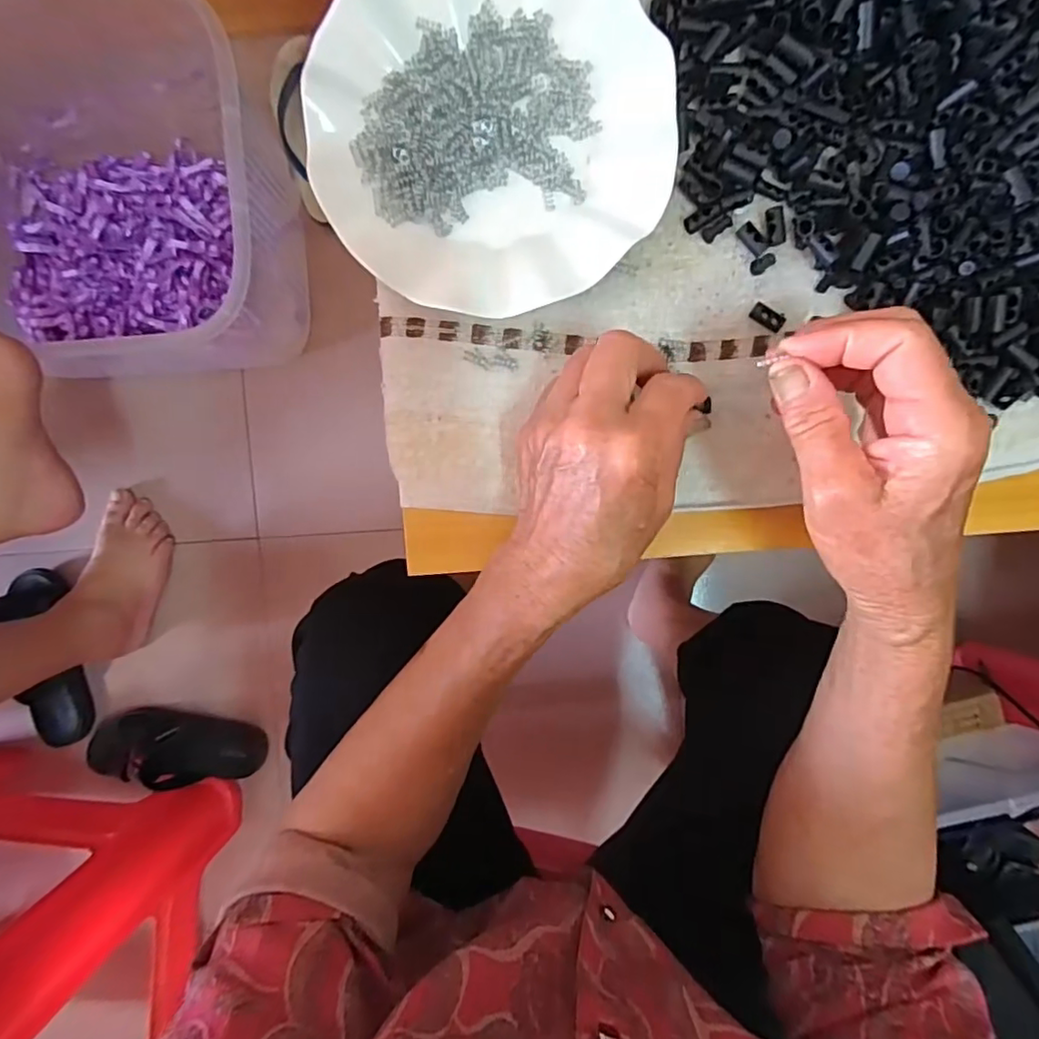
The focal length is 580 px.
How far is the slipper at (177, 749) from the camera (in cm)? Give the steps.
Edge pixels: (86, 749), (268, 749)
True size parallel to the image plane: about 26.2 cm
Size in pixels = 268 - 86 = 182 px
Distance = focal length * true size / size in pixels = 580 * 26.2 / 182 = 83.5 cm
